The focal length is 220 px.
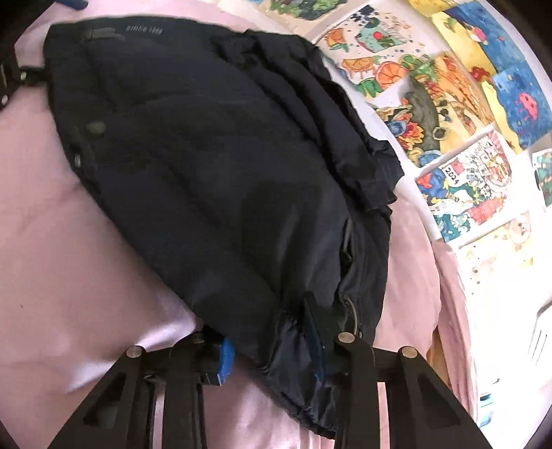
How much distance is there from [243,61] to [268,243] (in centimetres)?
30.7

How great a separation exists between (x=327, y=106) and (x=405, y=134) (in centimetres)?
38.3

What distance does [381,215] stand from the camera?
1.093 ft

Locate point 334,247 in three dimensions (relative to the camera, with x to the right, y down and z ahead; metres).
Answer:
(0.042, 0.016, 0.149)

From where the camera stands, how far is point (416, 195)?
573 millimetres

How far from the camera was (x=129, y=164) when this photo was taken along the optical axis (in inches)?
3.43

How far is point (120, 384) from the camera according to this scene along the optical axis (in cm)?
4.3

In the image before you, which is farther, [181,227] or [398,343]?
[398,343]

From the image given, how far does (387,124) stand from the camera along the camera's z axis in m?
0.53

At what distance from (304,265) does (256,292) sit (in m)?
0.03

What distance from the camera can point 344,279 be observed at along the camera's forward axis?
154mm

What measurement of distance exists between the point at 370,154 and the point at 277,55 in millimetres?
256

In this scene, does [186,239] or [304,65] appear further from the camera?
[304,65]

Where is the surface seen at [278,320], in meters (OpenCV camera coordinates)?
(0.001, 0.044, 0.092)

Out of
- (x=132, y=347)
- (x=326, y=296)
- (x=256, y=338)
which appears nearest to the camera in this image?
(x=132, y=347)

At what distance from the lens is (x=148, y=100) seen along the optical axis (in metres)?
0.11

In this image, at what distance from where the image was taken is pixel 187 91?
0.471 feet
